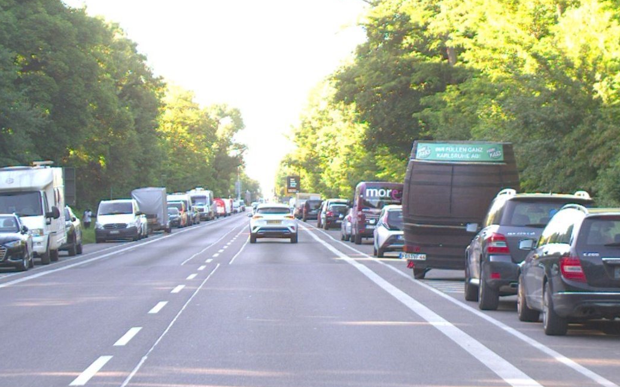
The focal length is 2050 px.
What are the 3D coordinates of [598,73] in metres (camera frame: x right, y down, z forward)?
(9.60, -3.98, 68.62)

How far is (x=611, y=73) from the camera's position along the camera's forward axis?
6825cm

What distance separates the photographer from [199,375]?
695 inches

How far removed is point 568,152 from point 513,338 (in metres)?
46.1

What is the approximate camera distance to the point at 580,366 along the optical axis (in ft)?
62.0

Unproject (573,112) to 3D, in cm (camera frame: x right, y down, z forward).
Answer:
(857, -262, 6709)

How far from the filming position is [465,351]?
66.9ft

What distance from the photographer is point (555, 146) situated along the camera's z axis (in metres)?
67.3

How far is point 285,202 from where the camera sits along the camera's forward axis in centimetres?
7726

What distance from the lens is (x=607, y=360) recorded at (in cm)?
1974

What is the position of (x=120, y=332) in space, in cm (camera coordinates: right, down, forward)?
(-215, 157, 2327)

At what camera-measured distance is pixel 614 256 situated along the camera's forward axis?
22.2m

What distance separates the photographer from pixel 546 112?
68.8 meters

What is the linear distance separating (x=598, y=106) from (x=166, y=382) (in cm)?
5205
